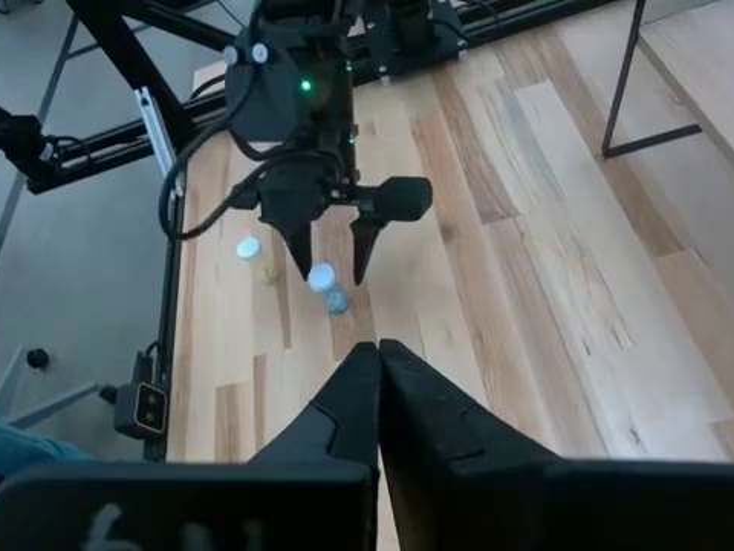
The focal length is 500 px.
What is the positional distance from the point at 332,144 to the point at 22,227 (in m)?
2.479

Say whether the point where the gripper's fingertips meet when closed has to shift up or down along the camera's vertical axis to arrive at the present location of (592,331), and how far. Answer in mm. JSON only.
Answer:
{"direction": "down", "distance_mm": 30}

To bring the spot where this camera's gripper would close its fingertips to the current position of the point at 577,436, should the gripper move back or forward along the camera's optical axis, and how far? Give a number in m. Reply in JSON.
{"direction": "forward", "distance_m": 0.307}

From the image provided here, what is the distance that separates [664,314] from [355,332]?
280 millimetres

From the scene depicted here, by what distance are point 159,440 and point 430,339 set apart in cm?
29.7

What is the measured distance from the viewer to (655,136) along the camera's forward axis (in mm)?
551

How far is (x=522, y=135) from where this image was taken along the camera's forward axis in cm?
60.3

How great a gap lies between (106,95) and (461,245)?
9.398 feet

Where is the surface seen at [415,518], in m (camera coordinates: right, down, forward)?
(0.007, 0.037, 0.076)

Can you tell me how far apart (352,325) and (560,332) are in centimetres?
19.9

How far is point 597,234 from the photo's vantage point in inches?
20.03

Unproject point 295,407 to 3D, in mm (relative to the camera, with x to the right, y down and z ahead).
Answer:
(-71, 132, 491)

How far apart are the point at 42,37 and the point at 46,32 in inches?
2.33

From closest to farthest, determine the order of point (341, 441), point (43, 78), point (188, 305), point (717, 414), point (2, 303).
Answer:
1. point (341, 441)
2. point (717, 414)
3. point (188, 305)
4. point (2, 303)
5. point (43, 78)

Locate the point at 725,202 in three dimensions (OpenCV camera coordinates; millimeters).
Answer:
(336, -68, 494)

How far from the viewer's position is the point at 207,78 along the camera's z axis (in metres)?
0.814

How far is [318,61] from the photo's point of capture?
372 millimetres

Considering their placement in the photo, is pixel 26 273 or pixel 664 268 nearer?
pixel 664 268

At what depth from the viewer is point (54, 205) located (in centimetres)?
229.8

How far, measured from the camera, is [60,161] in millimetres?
789

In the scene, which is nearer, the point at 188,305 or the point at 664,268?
the point at 664,268

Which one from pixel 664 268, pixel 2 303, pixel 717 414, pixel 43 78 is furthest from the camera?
pixel 43 78

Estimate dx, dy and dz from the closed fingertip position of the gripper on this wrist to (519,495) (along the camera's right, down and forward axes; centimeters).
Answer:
(1.1, -0.1, -6.6)

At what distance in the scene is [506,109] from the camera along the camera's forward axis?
0.629m

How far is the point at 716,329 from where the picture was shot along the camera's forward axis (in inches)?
17.15

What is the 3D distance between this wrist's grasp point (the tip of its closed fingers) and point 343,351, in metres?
0.406

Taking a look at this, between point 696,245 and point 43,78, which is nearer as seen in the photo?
point 696,245
